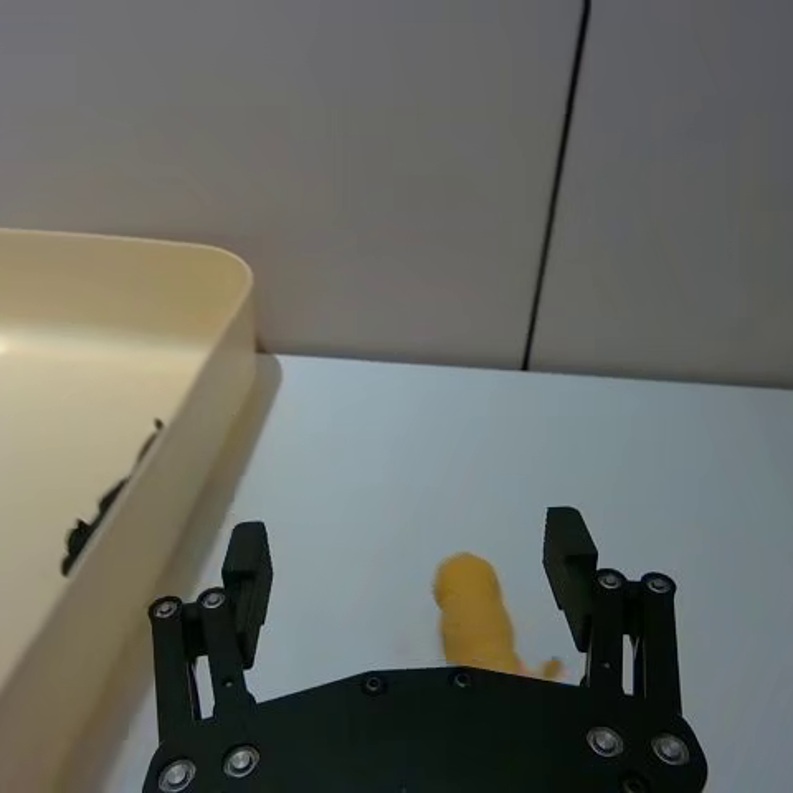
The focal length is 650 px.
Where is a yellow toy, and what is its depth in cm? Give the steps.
Position in the image: (476, 617)
Edge pixels: (446, 657), (508, 613)
Size in pixels = sqrt((508 - 446)^2 + (657 - 613)^2) = 76 px
Real size ≈ 2.8 cm
Depth = focal length * real size / size in pixels = 650 * 2.8 / 76 = 23.9 cm
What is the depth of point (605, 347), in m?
0.432
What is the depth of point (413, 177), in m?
0.367
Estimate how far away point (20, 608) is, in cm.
29.6
